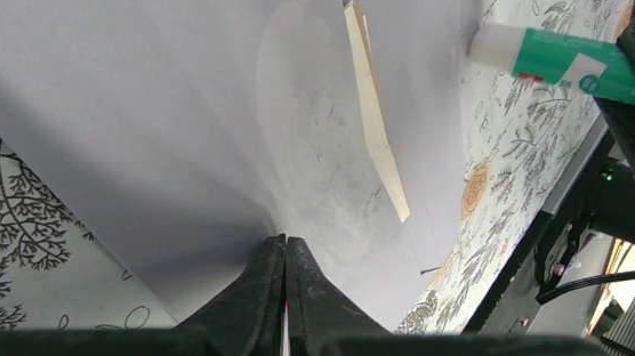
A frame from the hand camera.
the glue stick sideways correction	Right 10.0 cm.
the glue stick forward distance from tips along the gripper's pointing direction	6.8 cm.
